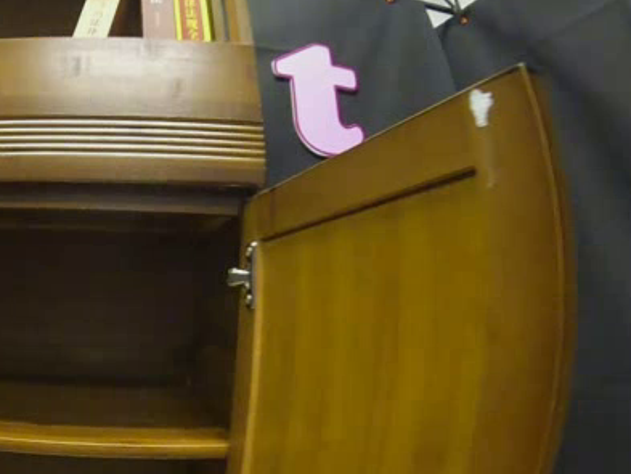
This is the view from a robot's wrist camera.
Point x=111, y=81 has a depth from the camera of 13.8 in.
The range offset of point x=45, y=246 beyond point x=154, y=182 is 10.1 in.
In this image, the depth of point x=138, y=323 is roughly 24.4 in.
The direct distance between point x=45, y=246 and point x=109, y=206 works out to 12.8 in.
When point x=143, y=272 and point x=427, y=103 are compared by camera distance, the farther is point x=427, y=103.
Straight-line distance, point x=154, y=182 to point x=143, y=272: 13.0 in.
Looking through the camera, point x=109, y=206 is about 13.5 in away.
